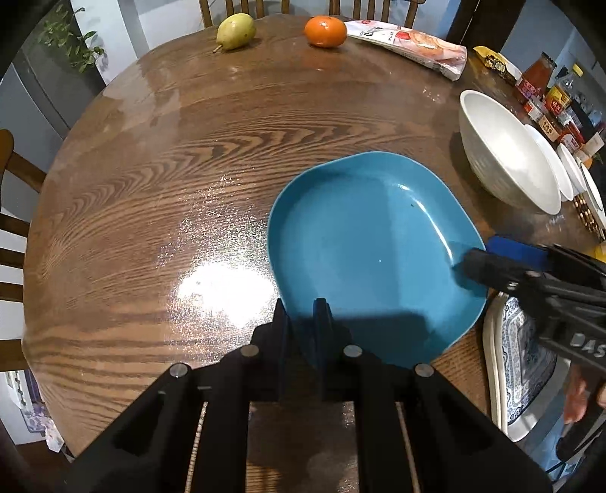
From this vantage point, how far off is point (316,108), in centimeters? 19.3 centimeters
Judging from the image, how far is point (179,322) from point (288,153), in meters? 0.145 meters
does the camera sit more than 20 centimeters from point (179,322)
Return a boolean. False
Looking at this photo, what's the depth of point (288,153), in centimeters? 17.2 centimeters
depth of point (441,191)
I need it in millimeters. 139 millimeters
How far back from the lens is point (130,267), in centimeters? 13.5 centimeters
